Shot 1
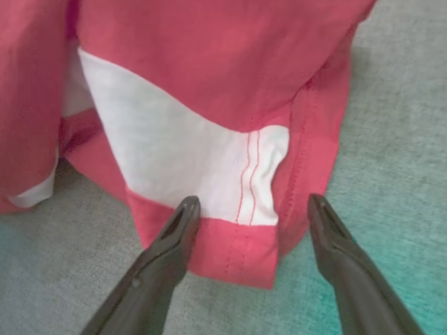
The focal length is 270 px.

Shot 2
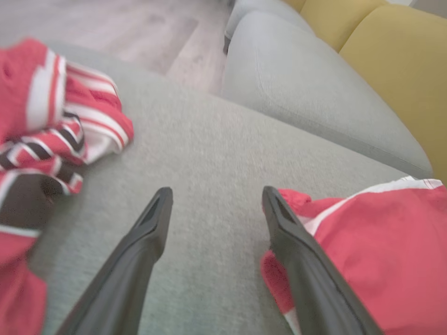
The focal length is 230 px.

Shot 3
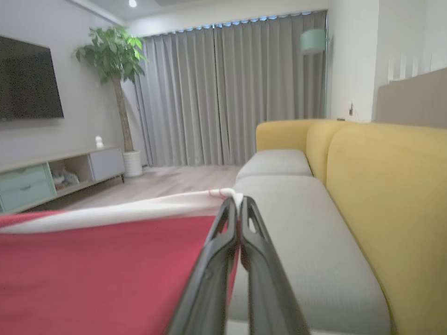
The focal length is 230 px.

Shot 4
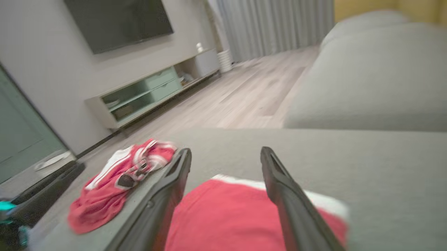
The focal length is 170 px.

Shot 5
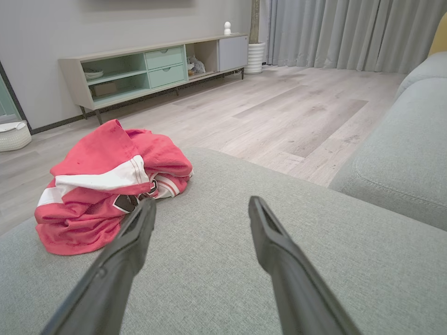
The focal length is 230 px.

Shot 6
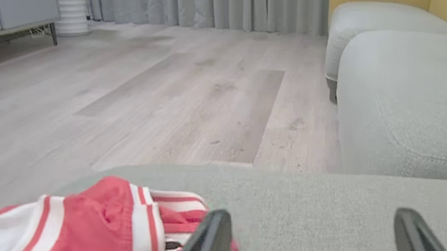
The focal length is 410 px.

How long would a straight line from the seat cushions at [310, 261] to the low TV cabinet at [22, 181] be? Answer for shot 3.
233.1 cm

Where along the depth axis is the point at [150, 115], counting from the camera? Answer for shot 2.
22.9 cm

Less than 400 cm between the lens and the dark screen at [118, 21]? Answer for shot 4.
Yes

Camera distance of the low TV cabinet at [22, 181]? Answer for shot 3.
194.0 cm

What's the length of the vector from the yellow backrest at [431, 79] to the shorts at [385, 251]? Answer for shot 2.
92.4 cm

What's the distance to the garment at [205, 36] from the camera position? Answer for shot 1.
10.2 cm

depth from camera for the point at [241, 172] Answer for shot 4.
29.1 cm

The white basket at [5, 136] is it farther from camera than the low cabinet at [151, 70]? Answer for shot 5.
No

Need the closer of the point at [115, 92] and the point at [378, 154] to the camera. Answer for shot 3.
The point at [378, 154]

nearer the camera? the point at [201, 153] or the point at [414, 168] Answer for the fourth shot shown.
The point at [414, 168]

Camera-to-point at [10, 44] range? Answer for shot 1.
9.6 cm

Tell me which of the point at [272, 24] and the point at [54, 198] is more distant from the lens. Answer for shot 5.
The point at [272, 24]

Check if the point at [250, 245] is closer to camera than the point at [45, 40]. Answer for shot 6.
Yes

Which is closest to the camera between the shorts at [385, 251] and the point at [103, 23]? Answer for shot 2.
The shorts at [385, 251]

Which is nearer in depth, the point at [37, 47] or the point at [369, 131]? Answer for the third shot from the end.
The point at [369, 131]

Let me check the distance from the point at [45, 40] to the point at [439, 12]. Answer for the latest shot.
251.8 cm

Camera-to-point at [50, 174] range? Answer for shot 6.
126.2 cm

